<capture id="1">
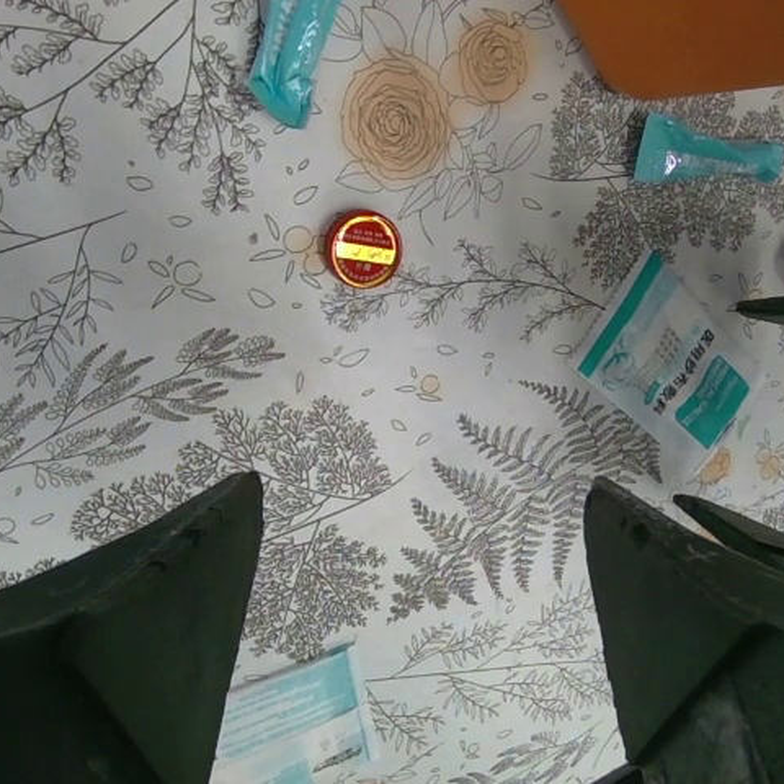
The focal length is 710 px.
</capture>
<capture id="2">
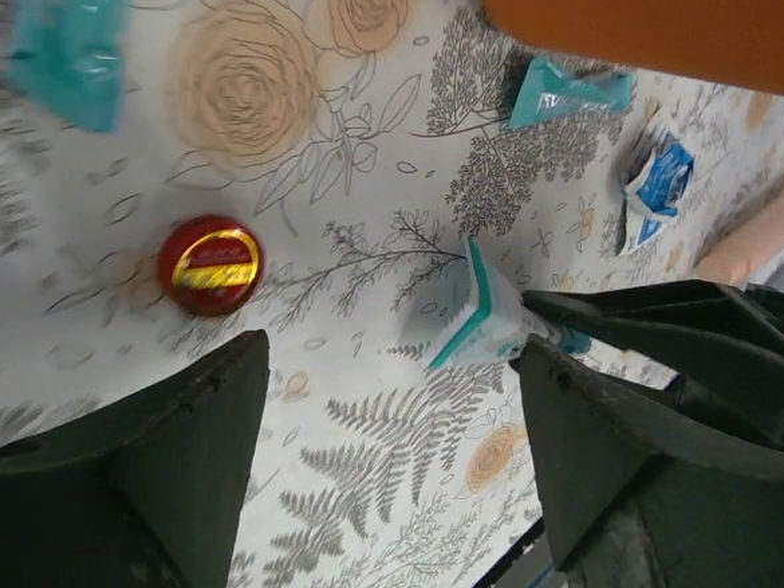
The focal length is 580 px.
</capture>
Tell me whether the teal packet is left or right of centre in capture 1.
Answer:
right
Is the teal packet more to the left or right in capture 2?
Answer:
left
